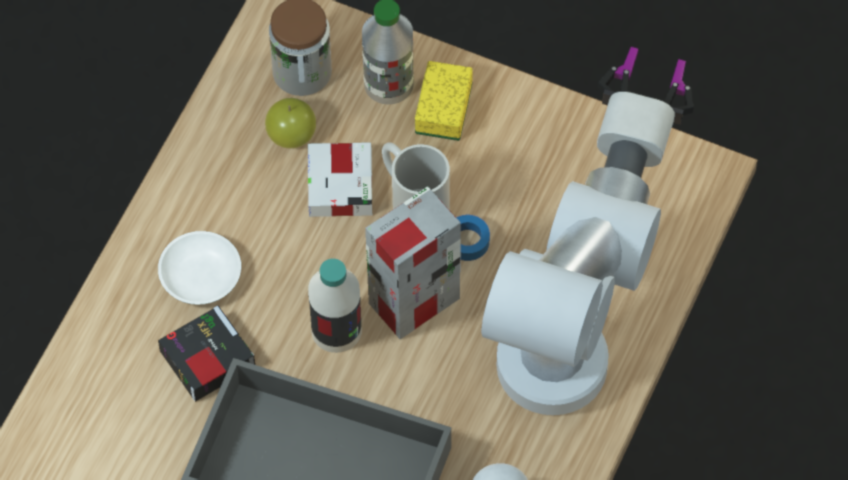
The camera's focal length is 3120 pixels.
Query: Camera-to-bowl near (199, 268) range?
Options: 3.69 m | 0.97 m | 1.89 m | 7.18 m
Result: 3.69 m
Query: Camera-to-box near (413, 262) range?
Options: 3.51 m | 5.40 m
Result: 3.51 m
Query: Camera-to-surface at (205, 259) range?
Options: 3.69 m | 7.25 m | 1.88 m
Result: 3.69 m
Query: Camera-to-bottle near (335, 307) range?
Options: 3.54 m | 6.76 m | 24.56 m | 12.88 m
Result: 3.54 m
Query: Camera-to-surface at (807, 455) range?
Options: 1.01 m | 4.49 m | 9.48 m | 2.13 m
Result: 4.49 m
